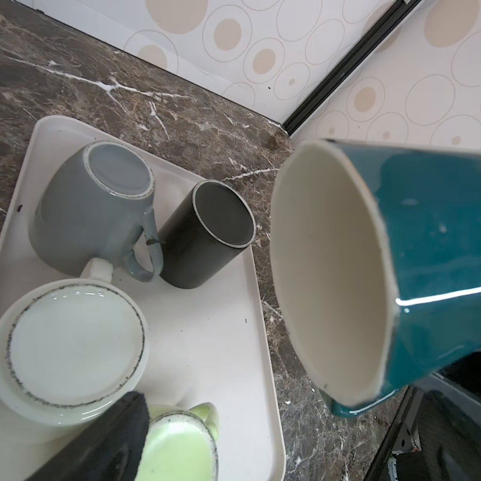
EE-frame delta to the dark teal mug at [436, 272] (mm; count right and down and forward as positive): (37, -54, -5)
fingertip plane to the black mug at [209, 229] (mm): 184
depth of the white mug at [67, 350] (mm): 162
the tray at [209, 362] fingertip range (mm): 239
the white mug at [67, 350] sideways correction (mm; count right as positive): -123
